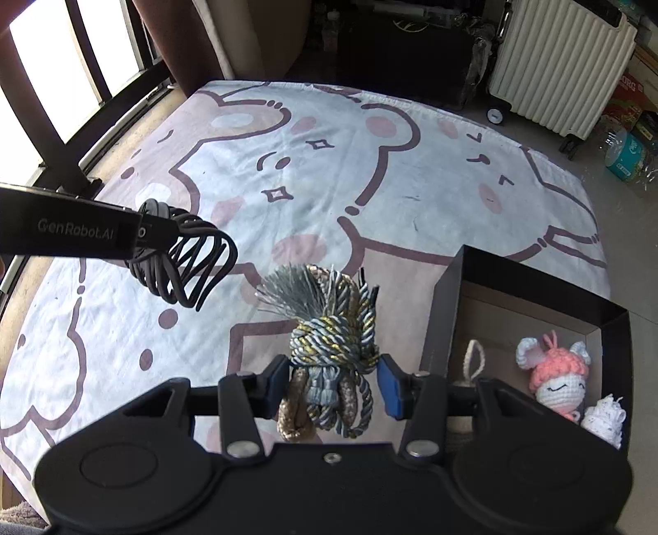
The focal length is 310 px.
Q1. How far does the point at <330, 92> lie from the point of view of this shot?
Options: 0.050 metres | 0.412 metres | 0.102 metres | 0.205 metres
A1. 0.412 metres

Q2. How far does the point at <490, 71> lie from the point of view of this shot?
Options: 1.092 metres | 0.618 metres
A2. 0.618 metres

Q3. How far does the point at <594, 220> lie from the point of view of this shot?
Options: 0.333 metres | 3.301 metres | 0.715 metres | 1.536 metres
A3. 0.333 metres

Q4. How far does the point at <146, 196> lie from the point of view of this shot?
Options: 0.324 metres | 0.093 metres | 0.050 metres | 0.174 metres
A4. 0.324 metres

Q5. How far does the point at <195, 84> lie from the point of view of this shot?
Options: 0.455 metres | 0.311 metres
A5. 0.455 metres

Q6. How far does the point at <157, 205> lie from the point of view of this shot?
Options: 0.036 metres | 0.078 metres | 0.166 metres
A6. 0.166 metres

